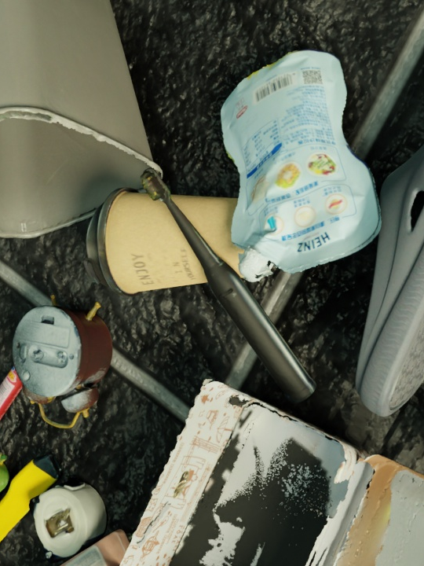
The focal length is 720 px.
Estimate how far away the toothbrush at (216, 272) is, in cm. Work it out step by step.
Edges: (144, 171), (307, 398)
Real size across the view ≈ 21.1 cm
Apparent size = sqrt((307 - 144)^2 + (398 - 171)^2) = 279 px
Distance from the camera = focal length * real size / apparent size = 720 * 21.1 / 279 = 54.5 cm
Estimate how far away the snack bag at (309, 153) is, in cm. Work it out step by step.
Edges: (264, 66), (320, 265)
Real size across the view ≈ 15.2 cm
Apparent size = sqrt((320 - 264)^2 + (265 - 66)^2) = 207 px
Distance from the camera = focal length * real size / apparent size = 720 * 15.2 / 207 = 52.9 cm
